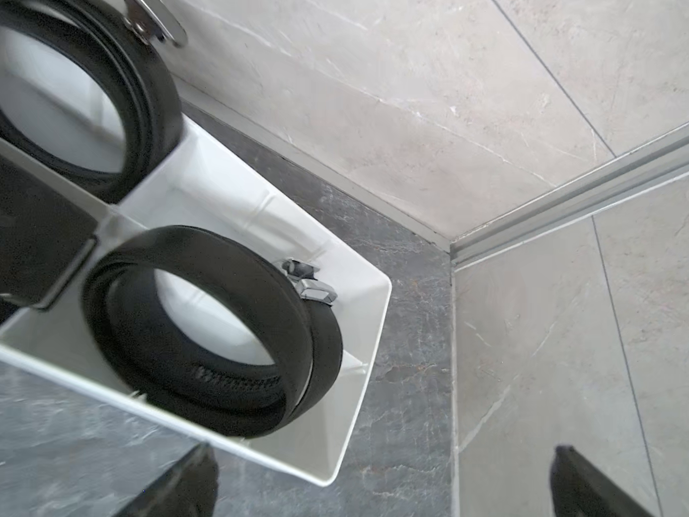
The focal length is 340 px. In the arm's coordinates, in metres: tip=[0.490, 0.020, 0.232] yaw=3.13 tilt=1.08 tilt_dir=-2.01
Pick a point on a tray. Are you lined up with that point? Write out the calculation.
Tray: at (359, 362)
Where the gripper would land, going straight down: (212, 452)
Offset right in the picture ≈ 0.077 m
Offset up in the picture ≈ 0.059 m
Picture right, in the arm's axes = (cos(yaw), sin(yaw)) = (cos(3.13), sin(3.13)) = (-1.000, 0.012)
Picture up, in the arm's axes = (-sin(yaw), cos(yaw)) = (-0.012, -1.000)
Move = offset right × picture right + offset up × picture up = 0.077 × (-1.000, 0.012) + 0.059 × (-0.012, -1.000) = (-0.078, -0.058) m
New position = tip + move = (0.490, 0.020) + (-0.078, -0.058) = (0.412, -0.038) m
Distance to move = √((-0.078)² + (-0.058)²) = 0.097 m
Lined up (within 0.02 m)? 0.097 ≥ 0.02, so no
